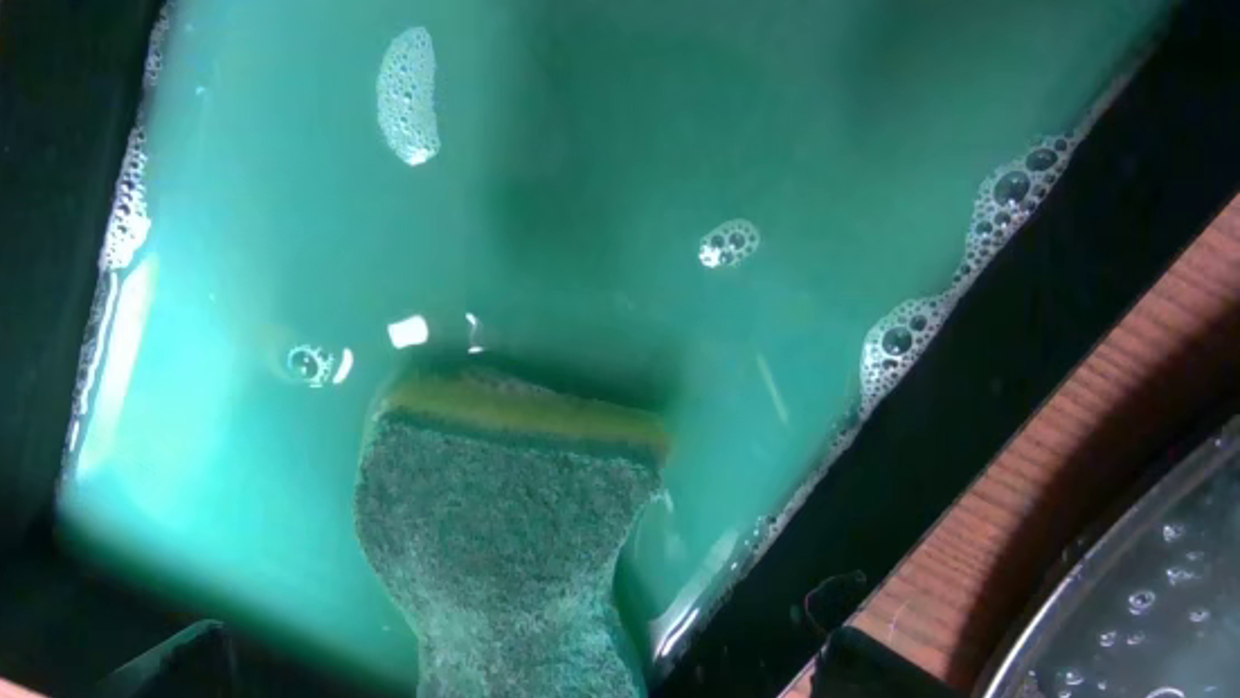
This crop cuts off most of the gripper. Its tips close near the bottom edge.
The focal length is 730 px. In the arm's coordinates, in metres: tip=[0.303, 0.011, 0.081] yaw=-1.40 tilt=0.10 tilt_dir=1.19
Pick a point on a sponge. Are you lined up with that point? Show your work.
Sponge: at (509, 566)
Going straight down, the gripper lands at: (547, 449)
Offset right in the picture ≈ -0.008 m
Offset up in the picture ≈ -0.029 m
Picture right, in the arm's axes = (cos(yaw), sin(yaw)) = (cos(-1.40), sin(-1.40)) = (0.170, -0.985)
Picture up, in the arm's axes = (-sin(yaw), cos(yaw)) = (0.985, 0.170)
Move = offset right × picture right + offset up × picture up = -0.008 × (0.170, -0.985) + (-0.029) × (0.985, 0.170) = (-0.030, 0.003) m
New position = tip + move = (0.303, 0.011) + (-0.030, 0.003) = (0.273, 0.014) m
Distance to move = √((-0.030)² + 0.003²) = 0.030 m
Lined up (within 0.02 m)? 0.030 ≥ 0.02, so no
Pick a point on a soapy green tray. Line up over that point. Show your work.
Soapy green tray: at (28, 338)
Going straight down, the gripper lands at: (547, 449)
Offset right in the picture ≈ -0.120 m
Offset up in the picture ≈ 0.016 m
Picture right, in the arm's axes = (cos(yaw), sin(yaw)) = (cos(-1.40), sin(-1.40)) = (0.170, -0.985)
Picture up, in the arm's axes = (-sin(yaw), cos(yaw)) = (0.985, 0.170)
Move = offset right × picture right + offset up × picture up = -0.120 × (0.170, -0.985) + 0.016 × (0.985, 0.170) = (-0.005, 0.121) m
New position = tip + move = (0.303, 0.011) + (-0.005, 0.121) = (0.298, 0.132) m
Distance to move = √((-0.005)² + 0.121²) = 0.121 m
Lined up to begin with (within 0.02 m)? 0.121 ≥ 0.02, so no
